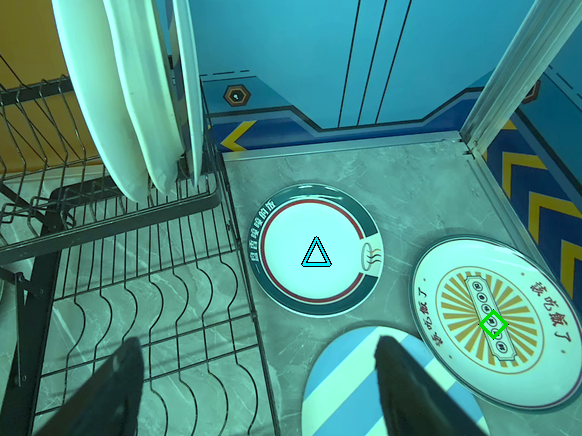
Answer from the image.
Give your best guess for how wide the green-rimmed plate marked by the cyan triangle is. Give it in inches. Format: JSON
{"answer_in": 7.8}
